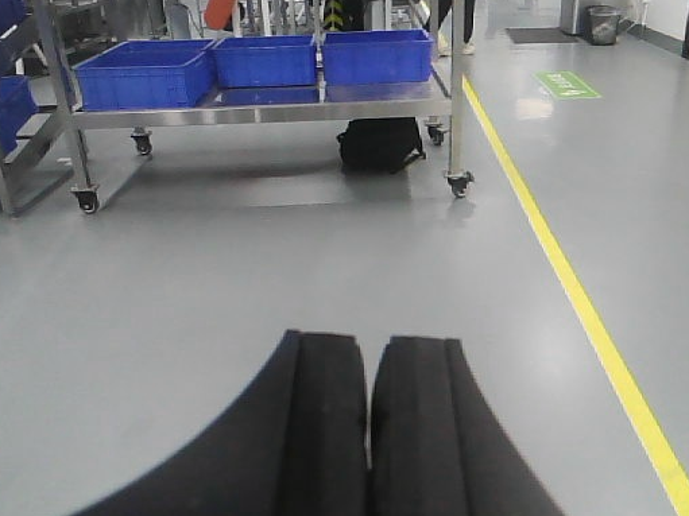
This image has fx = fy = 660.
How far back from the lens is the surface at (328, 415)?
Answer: 101 mm
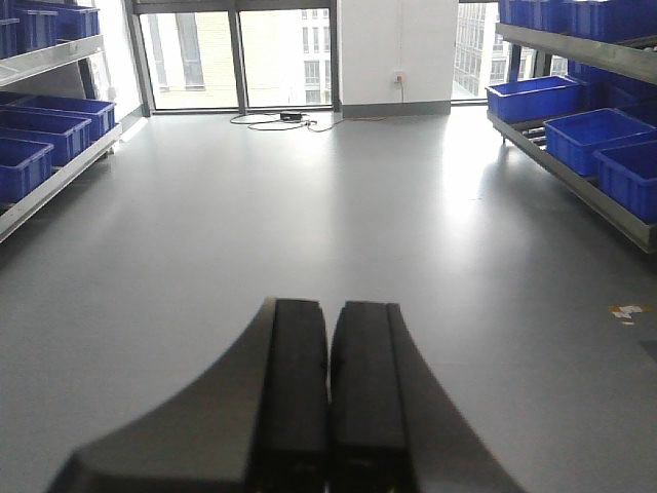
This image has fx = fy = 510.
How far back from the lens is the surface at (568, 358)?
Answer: 1441 mm
